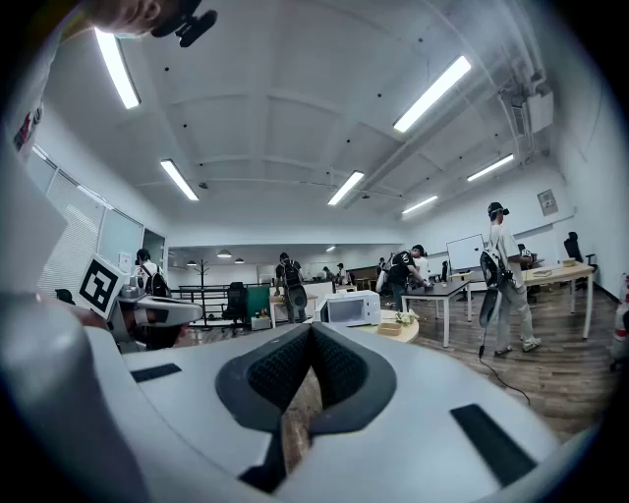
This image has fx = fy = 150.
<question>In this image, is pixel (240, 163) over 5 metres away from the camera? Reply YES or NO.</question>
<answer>NO.</answer>
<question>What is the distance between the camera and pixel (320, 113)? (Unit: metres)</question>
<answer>1.99</answer>
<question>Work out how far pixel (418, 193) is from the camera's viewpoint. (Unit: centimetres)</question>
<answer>413</answer>
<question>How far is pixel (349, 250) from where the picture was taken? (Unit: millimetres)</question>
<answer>6615</answer>
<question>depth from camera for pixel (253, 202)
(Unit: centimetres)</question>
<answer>409</answer>
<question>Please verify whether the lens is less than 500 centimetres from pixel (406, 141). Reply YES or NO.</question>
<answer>YES.</answer>
